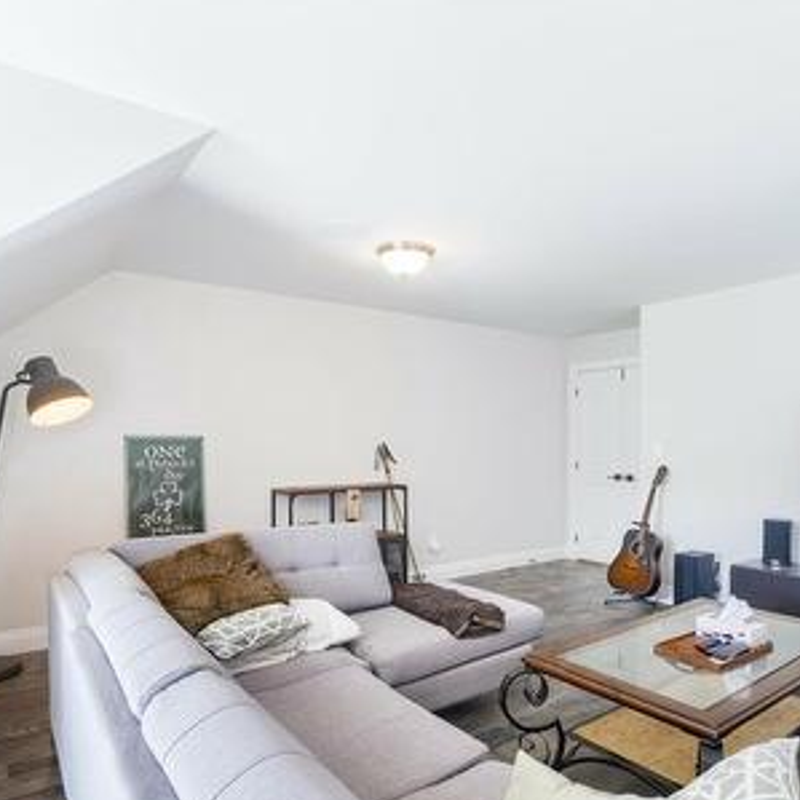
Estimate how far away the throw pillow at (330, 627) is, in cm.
248.9
